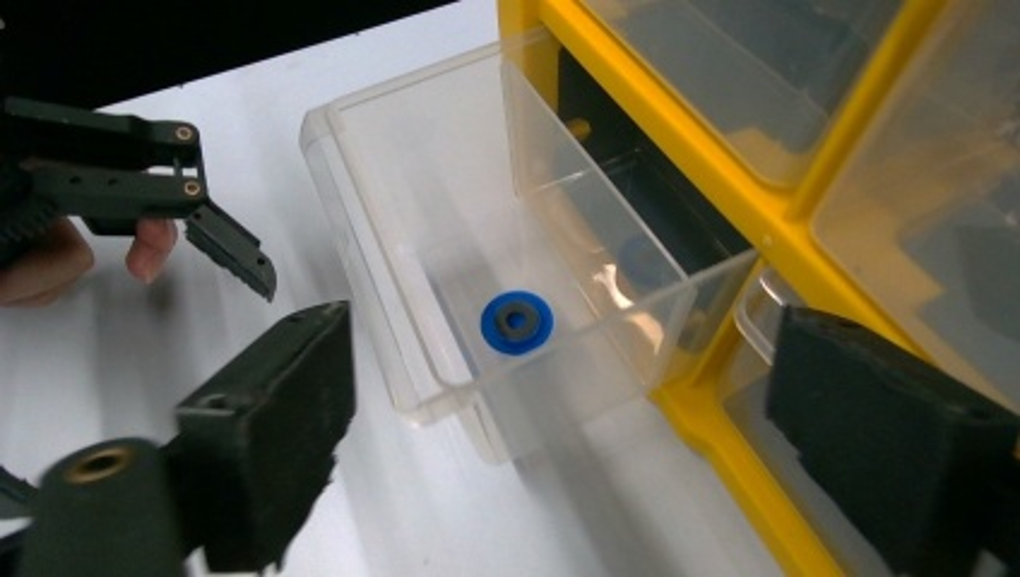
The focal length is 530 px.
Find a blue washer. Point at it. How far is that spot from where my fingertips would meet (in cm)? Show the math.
Where the fingertips would meet: pixel (550, 318), depth ≈ 11.2 cm
Blue washer: pixel (518, 313), depth ≈ 21.2 cm
Ahead = object depth - fingertip depth = 21.2 - 11.2 = 10.0 cm
Right of the fingertips ≈ -0.5 cm
Down from the fingertips ≈ 0.4 cm
Total distance = √(ahead² + right² + down²) = √(10.0² + (-0.5)² + 0.4²) = 10.0 cm
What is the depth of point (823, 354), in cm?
7.8
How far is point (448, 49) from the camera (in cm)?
36.8
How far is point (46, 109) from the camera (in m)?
0.176
